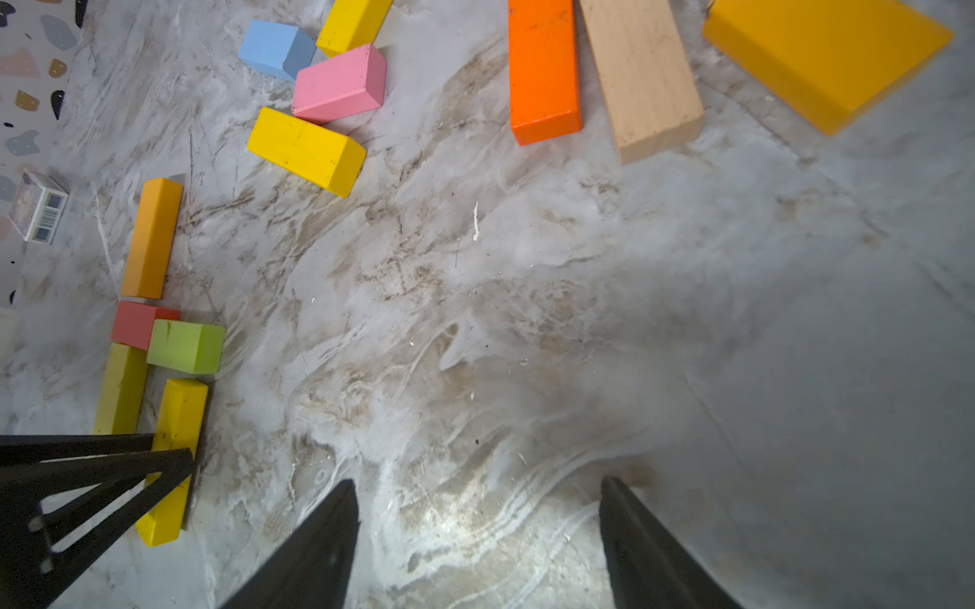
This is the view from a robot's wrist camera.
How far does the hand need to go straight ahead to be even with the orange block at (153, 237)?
approximately 19.5 centimetres
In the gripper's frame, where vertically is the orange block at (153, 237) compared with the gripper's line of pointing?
up 1.1 centimetres
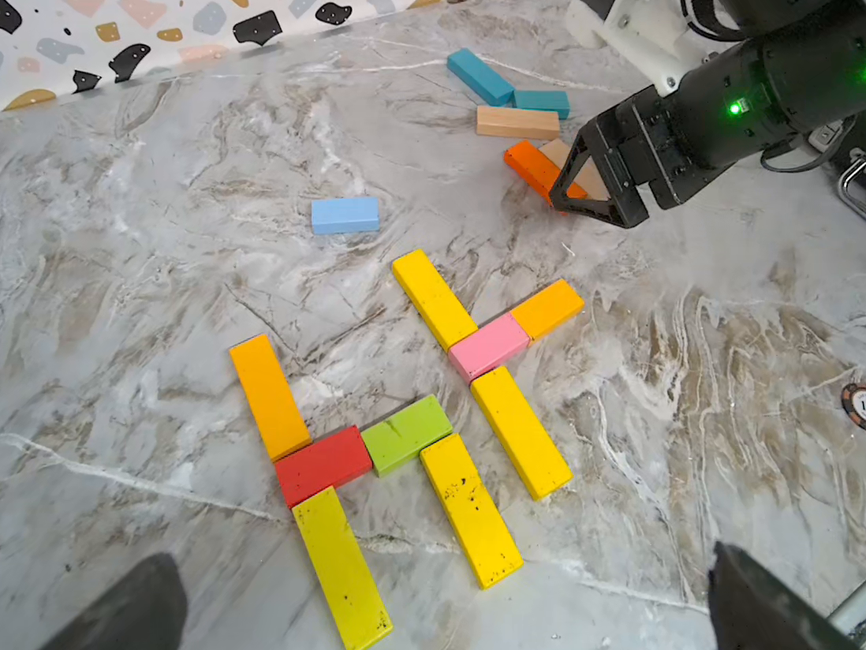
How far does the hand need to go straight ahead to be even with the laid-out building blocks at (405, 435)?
approximately 22.4 centimetres
